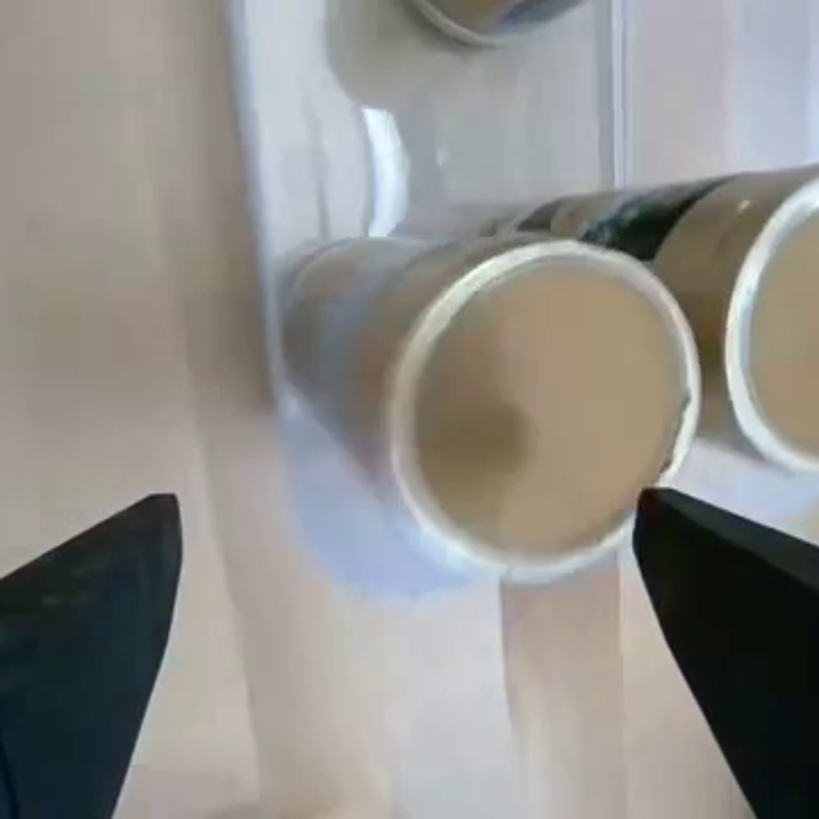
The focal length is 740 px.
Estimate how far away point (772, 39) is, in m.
0.243
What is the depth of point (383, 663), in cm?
25.4
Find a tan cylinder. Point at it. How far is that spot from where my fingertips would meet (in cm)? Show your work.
Where the fingertips would meet: at (402, 538), depth: about 10.9 cm
Tan cylinder: at (492, 353), depth: about 11.7 cm
Forward = object depth - fingertip depth = 11.7 - 10.9 = 0.8 cm
Right of the fingertips: about 1.5 cm
Down from the fingertips: about -2.8 cm
Distance = sqrt(forward^2 + right^2 + down^2) = sqrt(0.8^2 + 1.5^2 + (-2.8)^2) = 3.3 cm
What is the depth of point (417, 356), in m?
0.114
